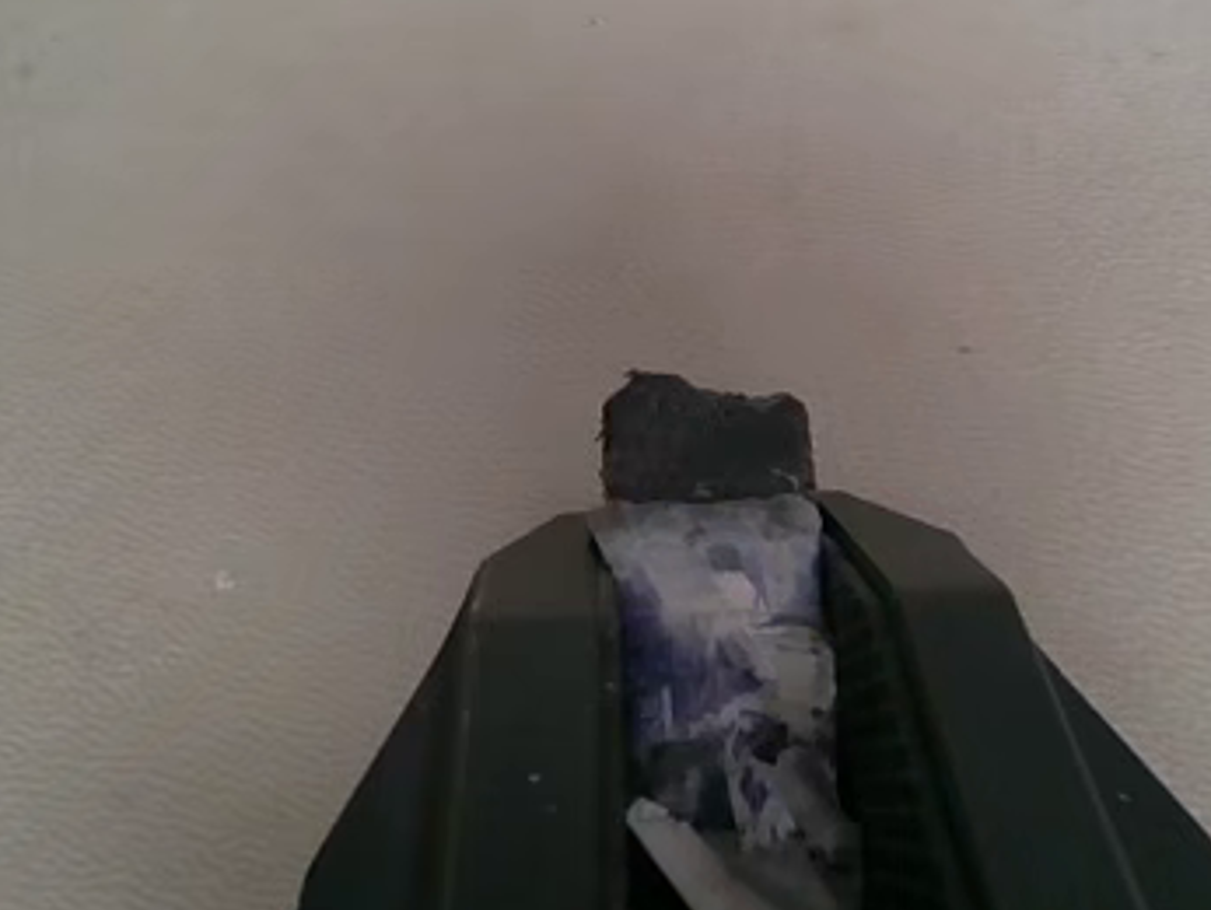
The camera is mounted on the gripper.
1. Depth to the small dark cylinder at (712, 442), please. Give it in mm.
94
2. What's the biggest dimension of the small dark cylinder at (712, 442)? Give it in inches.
0.6
